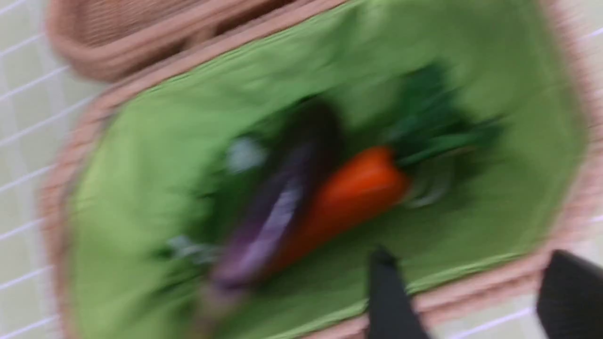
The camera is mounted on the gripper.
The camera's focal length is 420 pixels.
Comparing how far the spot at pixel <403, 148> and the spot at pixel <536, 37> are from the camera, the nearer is the spot at pixel <536, 37>.
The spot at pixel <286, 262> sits 26.5 cm from the camera.
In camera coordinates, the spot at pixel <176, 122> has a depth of 24.5 cm.
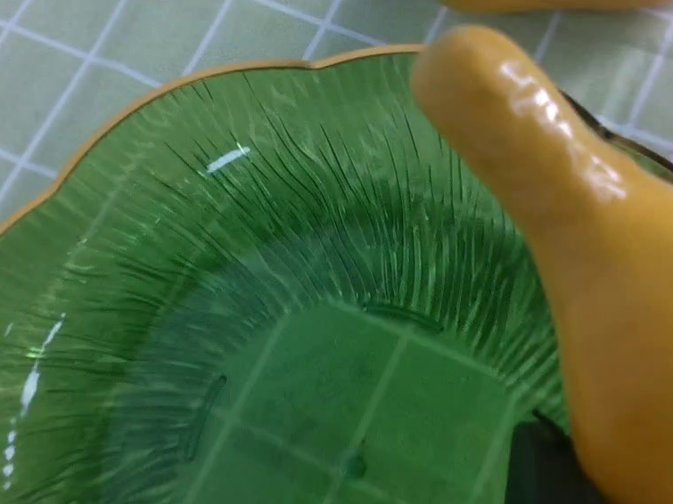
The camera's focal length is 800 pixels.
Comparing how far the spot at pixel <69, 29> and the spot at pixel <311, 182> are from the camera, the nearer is the spot at pixel <311, 182>.
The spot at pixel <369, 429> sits 23.5 cm from the camera.
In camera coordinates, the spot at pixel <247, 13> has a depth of 33.4 cm.
